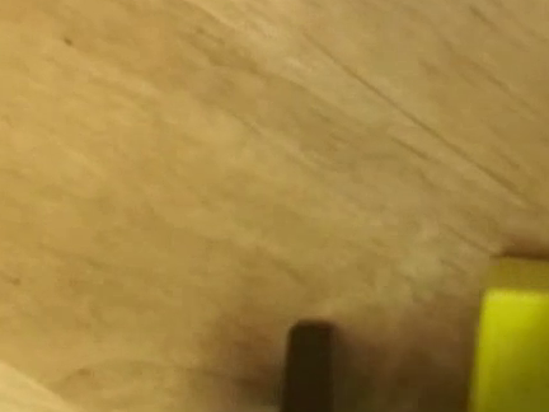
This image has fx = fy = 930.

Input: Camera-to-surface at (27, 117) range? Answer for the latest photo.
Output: 16.6cm
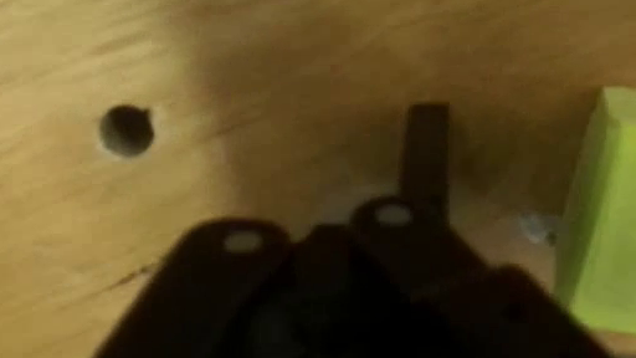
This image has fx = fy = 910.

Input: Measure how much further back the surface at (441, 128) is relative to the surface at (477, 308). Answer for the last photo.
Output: 5.4cm
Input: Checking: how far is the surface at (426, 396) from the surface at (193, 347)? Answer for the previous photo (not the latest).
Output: 4.2cm
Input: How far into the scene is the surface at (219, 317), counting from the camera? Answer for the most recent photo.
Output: 10.4cm
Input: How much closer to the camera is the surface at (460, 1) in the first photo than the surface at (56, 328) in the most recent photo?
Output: 3.7cm
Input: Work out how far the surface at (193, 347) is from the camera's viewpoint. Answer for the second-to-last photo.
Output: 16.7cm
